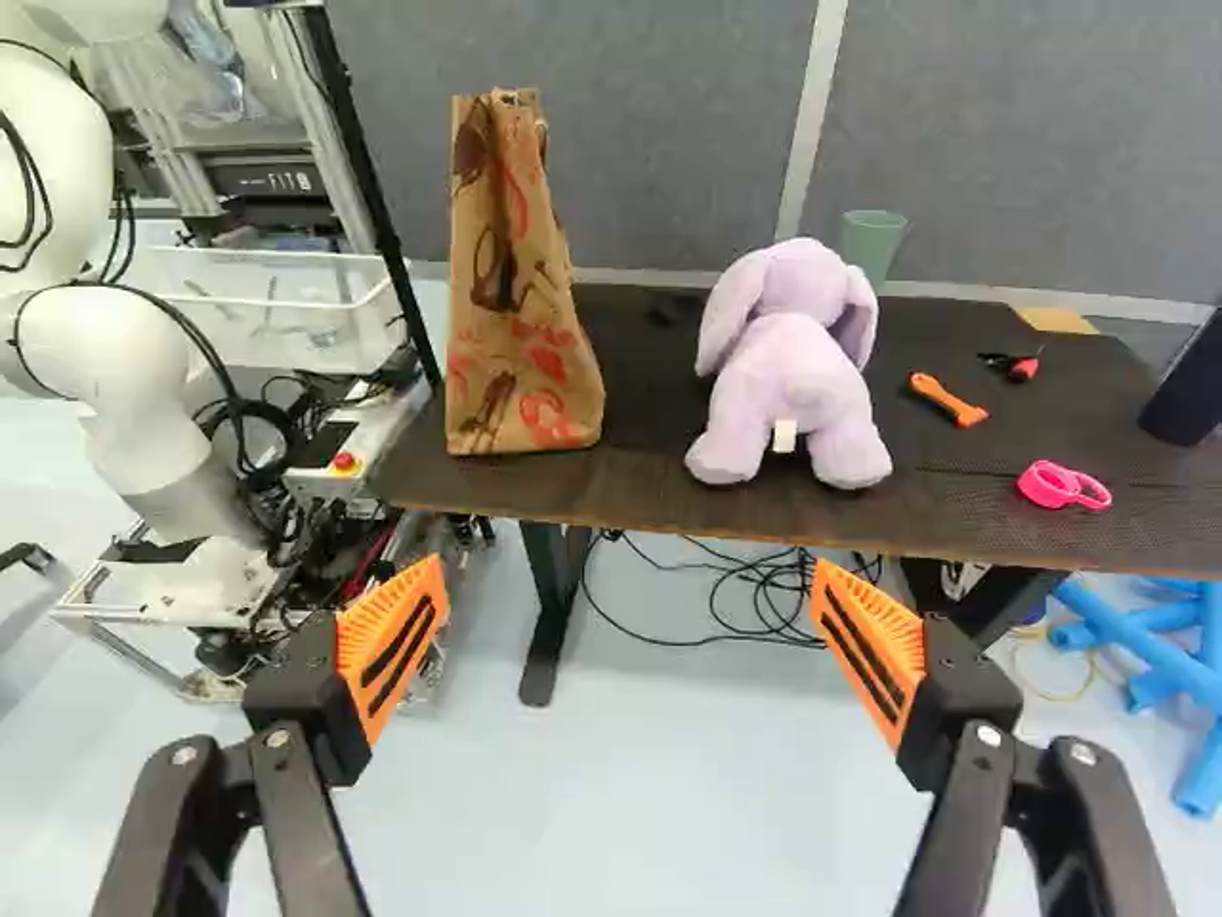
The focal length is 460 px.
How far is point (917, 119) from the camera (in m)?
0.67
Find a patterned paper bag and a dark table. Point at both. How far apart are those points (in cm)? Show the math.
Patterned paper bag: pixel (520, 344), depth: about 46.2 cm
Dark table: pixel (669, 501), depth: about 48.4 cm
Gap in the image plane: about 22.2 cm
Depth gap = 48.4 - 46.2 = 2.2 cm
Distance = sqrt(gap in the image plane^2 + depth gap^2) = sqrt(22.2^2 + 2.2^2) = 22.3 cm
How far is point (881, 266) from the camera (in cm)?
70.3
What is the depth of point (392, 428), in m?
0.78
